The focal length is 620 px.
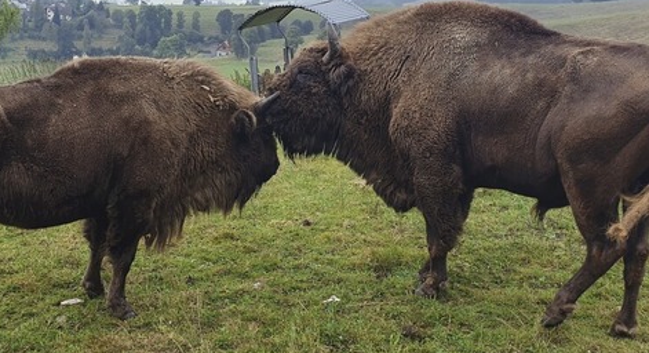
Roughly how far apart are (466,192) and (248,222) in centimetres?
271

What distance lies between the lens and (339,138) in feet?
19.2

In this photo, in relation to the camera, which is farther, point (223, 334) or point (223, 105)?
point (223, 105)

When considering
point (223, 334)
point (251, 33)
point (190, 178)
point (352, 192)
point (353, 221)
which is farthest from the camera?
point (251, 33)

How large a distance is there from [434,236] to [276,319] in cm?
157

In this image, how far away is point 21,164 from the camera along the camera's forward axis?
165 inches

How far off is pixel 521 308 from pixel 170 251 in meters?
3.30

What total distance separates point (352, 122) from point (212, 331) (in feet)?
7.61

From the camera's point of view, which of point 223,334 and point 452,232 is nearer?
point 223,334

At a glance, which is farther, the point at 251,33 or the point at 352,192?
the point at 251,33

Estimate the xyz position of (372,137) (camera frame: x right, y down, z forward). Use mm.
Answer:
(434, -355, 5668)

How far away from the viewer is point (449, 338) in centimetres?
438

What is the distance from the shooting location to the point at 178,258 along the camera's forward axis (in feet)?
19.5

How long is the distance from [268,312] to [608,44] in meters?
3.16

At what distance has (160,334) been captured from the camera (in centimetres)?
431

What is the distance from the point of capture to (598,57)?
177 inches

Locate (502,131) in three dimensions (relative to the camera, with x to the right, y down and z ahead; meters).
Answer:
(1.35, -0.34, 4.82)

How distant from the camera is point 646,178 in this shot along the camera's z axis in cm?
440

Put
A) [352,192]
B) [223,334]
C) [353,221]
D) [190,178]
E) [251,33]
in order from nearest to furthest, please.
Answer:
[223,334] < [190,178] < [353,221] < [352,192] < [251,33]

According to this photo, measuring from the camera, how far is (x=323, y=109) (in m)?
5.75

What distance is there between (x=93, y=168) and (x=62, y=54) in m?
54.0

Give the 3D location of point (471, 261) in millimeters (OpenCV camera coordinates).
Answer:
(1414, 815, 6057)

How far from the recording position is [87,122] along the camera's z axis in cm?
447
